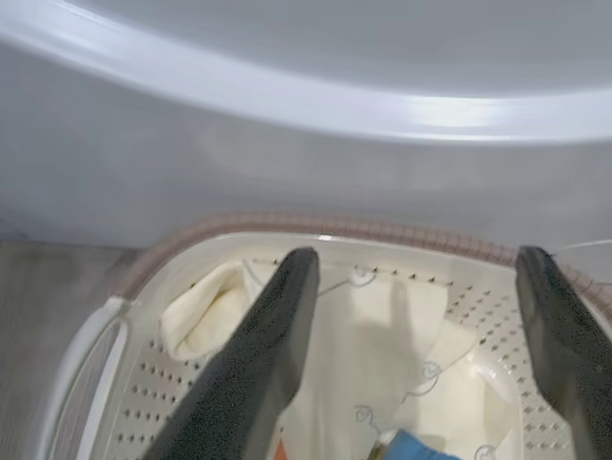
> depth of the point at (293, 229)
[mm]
302 millimetres
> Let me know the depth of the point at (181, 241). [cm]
30.1 centimetres
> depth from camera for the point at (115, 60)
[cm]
20.1 centimetres
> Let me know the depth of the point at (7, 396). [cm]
43.4 centimetres
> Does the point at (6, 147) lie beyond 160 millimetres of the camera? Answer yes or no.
yes
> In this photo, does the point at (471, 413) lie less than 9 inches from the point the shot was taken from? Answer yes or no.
no
